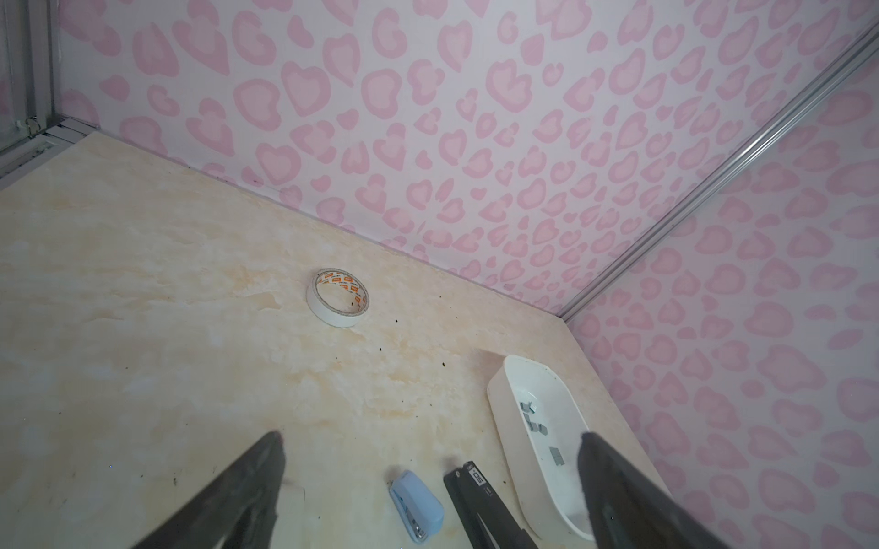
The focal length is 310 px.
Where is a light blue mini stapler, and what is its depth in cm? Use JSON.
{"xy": [415, 503], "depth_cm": 31.1}
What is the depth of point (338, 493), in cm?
30.6
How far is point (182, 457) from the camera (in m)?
0.26
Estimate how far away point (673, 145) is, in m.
0.70
